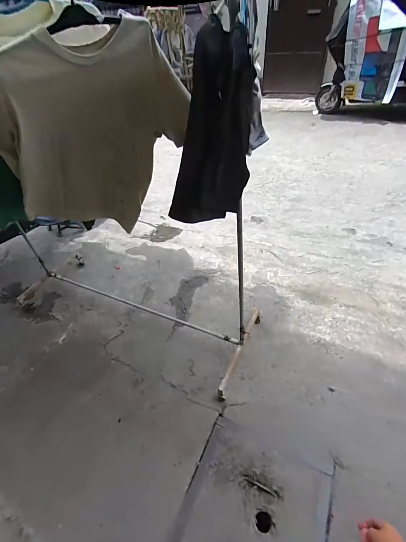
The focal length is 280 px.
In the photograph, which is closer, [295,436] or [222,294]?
[295,436]

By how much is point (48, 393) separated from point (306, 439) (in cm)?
125.6

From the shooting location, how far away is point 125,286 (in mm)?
2020

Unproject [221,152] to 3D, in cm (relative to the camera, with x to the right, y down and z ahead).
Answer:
(4.4, -28.4, 68.4)

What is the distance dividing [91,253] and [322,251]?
1.798m

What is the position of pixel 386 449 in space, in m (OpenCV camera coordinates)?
(0.743, 0.723, 1.153)

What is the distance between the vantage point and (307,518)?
1.035 meters

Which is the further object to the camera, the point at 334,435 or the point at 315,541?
the point at 334,435

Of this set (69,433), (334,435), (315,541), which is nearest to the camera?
(315,541)

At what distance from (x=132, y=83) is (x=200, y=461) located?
4.493 ft

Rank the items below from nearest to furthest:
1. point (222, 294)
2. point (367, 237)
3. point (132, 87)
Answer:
1. point (132, 87)
2. point (222, 294)
3. point (367, 237)

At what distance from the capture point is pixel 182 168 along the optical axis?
0.657m

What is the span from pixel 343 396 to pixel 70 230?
2.502 meters

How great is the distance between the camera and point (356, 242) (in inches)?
82.90

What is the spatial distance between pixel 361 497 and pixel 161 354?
104.5cm

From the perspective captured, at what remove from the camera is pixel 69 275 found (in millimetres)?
2090

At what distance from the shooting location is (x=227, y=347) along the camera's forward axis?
1.569m

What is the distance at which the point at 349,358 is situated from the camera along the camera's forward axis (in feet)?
4.802

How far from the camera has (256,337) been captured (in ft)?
5.280

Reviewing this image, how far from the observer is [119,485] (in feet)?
3.775

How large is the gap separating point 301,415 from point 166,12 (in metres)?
1.601

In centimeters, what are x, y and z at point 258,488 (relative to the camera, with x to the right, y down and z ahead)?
(21.8, 84.5, 110.8)

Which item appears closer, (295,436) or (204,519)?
(204,519)
